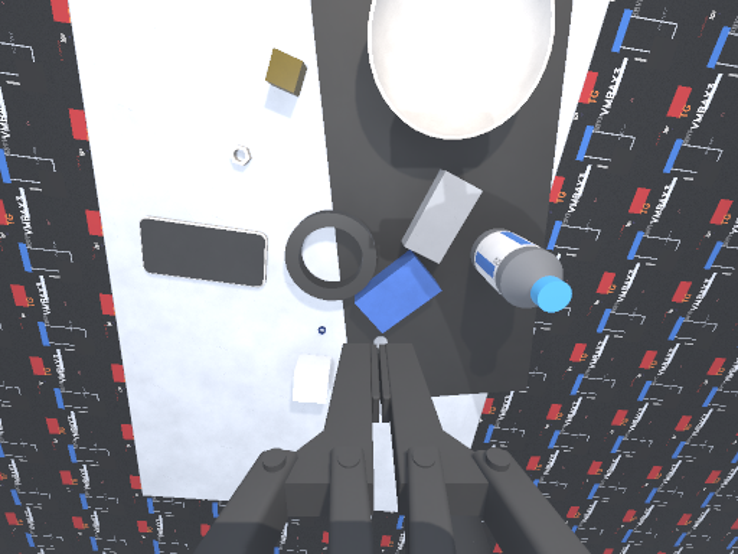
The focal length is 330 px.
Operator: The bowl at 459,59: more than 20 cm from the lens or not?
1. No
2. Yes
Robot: 2
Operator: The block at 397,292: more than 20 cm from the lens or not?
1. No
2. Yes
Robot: 2
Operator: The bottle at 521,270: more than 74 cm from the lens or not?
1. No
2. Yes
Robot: 1
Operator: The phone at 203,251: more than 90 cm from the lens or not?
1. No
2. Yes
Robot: 1
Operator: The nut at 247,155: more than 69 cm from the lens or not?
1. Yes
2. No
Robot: 2
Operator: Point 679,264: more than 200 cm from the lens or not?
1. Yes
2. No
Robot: 2
